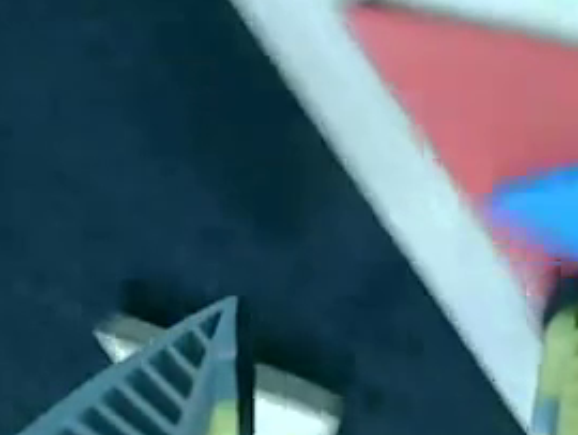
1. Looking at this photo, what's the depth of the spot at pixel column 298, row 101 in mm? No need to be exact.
125 millimetres.
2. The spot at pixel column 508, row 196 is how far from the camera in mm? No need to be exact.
119 millimetres.
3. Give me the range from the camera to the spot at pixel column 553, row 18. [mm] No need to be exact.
113 millimetres.
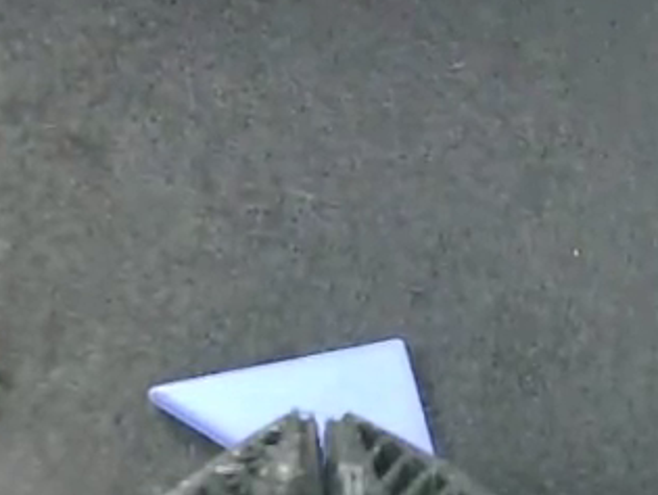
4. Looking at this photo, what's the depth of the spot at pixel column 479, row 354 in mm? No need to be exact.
191 millimetres.
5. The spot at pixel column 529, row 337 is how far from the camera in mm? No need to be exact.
194 millimetres.
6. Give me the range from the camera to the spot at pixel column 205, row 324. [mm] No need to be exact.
185 millimetres.
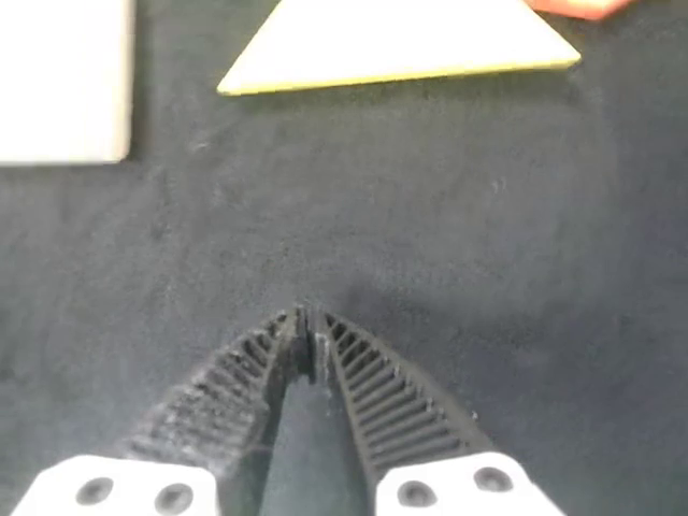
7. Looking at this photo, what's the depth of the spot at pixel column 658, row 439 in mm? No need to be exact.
136 millimetres.
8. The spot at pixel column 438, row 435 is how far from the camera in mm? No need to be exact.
87 millimetres.
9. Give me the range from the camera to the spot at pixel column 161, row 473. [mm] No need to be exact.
75 millimetres.
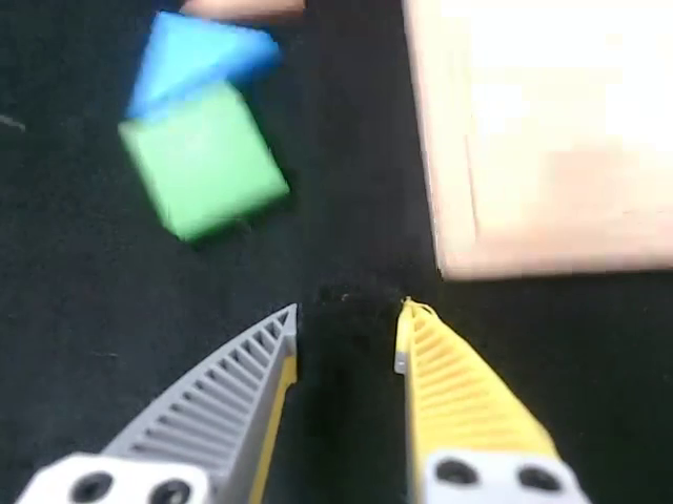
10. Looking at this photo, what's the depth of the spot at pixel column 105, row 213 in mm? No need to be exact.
148 millimetres.
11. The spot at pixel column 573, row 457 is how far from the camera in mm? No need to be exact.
140 millimetres.
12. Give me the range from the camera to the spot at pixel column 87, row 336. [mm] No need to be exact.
144 millimetres.
